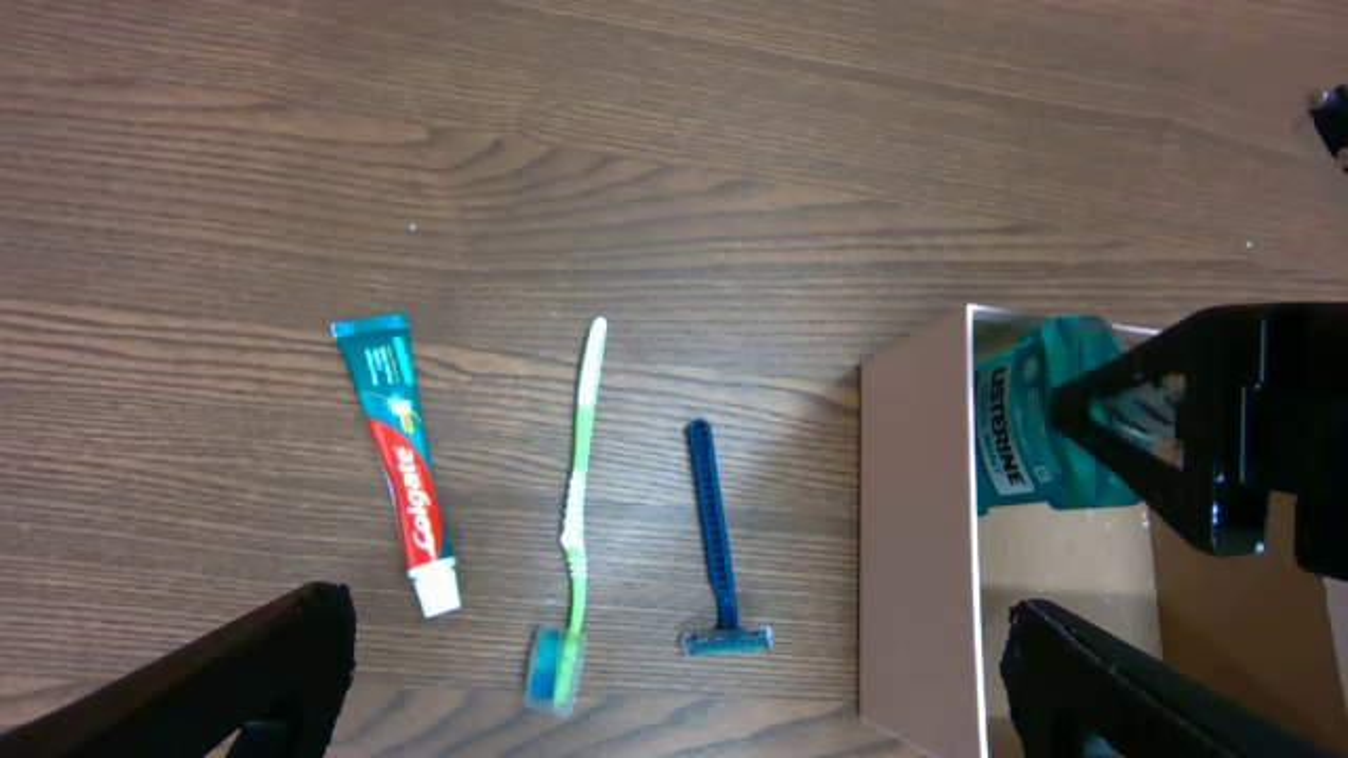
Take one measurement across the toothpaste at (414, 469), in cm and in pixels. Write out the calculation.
Actual span ~ 14.3 cm
Endpoints: (367, 319), (459, 608)
Span in pixels = sqrt((459 - 367)**2 + (608 - 319)**2) = 303 px
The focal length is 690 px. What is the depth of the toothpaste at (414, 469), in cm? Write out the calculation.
Distance from the camera = focal length * actual span / span in pixels = 690 * 14.3 / 303 = 32.6 cm
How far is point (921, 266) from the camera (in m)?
0.408
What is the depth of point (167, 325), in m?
0.319
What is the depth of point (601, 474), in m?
0.342
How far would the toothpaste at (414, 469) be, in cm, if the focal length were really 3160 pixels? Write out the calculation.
Distance from the camera = focal length * actual span / span in pixels = 3160 * 14.3 / 303 = 149.1 cm
